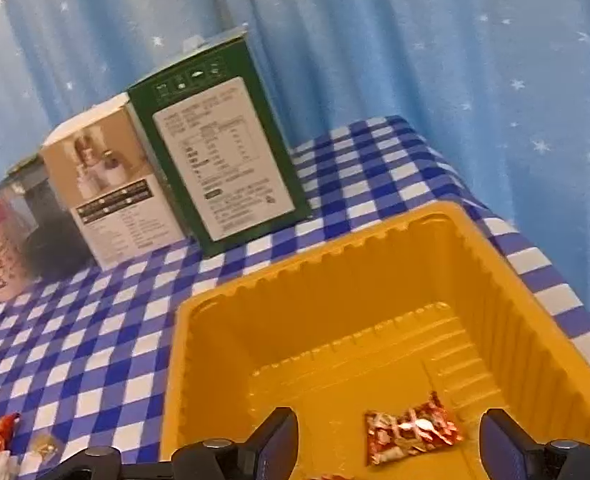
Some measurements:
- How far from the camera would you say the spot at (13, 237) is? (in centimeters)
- 75.0 cm
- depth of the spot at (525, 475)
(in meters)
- 0.083 m
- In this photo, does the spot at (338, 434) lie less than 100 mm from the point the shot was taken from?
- no
